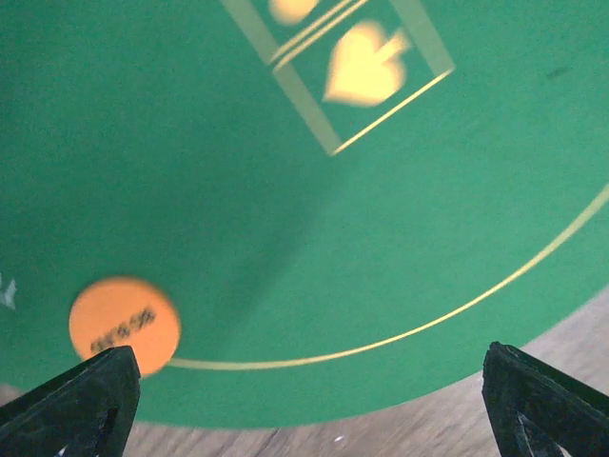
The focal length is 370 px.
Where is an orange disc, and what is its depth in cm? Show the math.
Location: (119, 311)
Endpoints: (72, 308), (179, 338)
Apparent size = √((179 − 72)² + (338 − 308)²) = 111 px
Physical size ≈ 4.9 cm
Distance from the camera = focal length × physical size / apparent size = 370 × 4.9 / 111 = 16.3 cm
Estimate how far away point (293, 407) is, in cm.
18.7
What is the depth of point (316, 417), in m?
0.189
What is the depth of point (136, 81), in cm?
14.8
